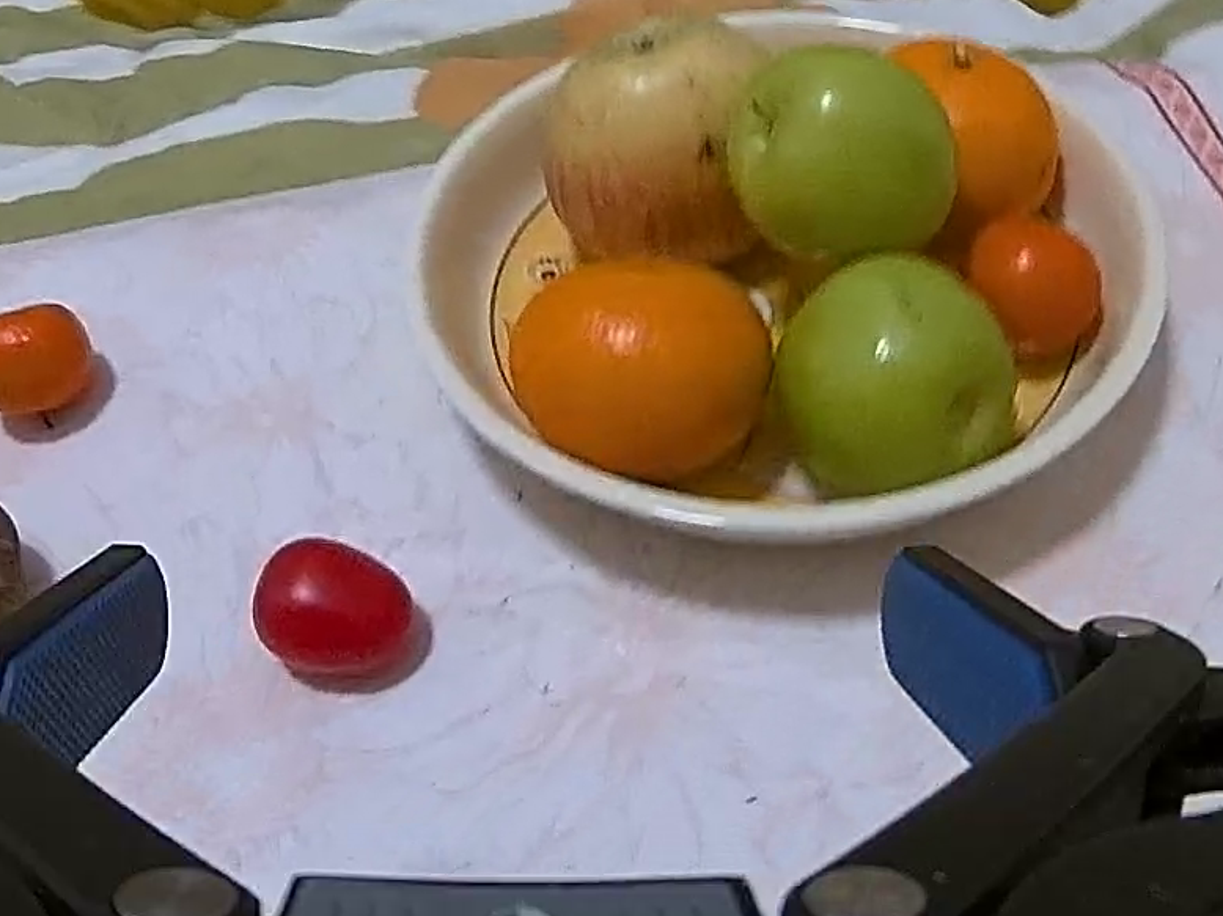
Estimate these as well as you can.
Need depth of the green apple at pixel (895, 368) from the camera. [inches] 9.1 inches
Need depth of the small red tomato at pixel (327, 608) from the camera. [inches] 9.6 inches
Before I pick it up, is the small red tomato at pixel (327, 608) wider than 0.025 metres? yes
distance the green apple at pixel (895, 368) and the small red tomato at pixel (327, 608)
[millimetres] 130 millimetres
